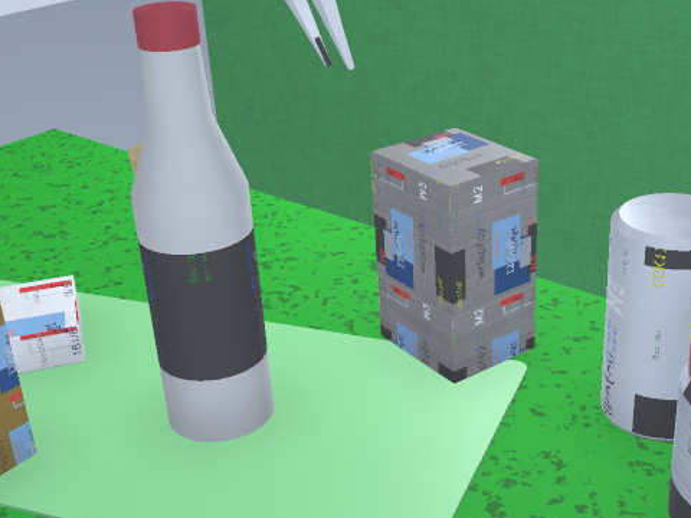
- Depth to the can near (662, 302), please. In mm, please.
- Around 523 millimetres
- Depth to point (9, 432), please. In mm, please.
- Around 573 millimetres
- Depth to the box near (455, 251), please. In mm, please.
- Around 588 millimetres
